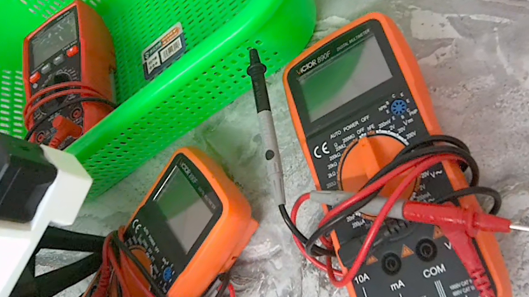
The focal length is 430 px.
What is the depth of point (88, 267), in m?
0.31
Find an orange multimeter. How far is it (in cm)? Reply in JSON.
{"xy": [190, 206], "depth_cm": 28.5}
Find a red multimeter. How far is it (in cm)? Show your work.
Location: (65, 61)
Opposite edges: (24, 77), (114, 71)
Size in the image = sqrt((114 - 24)**2 + (77 - 71)**2) = 90 px
Actual size ~ 8.7 cm
Distance = focal length * actual size / size in the image = 430 * 8.7 / 90 = 41.6 cm
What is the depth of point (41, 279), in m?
0.27
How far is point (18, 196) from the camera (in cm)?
20.6
